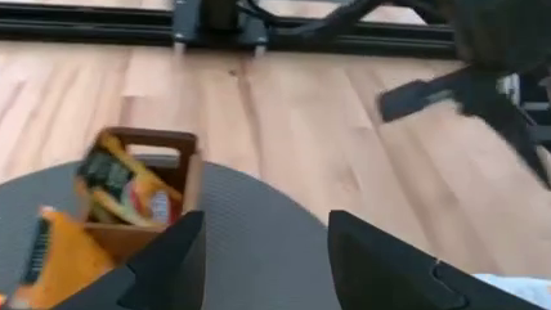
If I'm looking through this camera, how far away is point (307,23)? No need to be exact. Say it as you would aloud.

Five hundred eighty-seven millimetres.

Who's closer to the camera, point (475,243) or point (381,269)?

Point (381,269).

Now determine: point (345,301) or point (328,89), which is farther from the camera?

Point (328,89).

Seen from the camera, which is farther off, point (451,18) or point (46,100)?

Point (46,100).

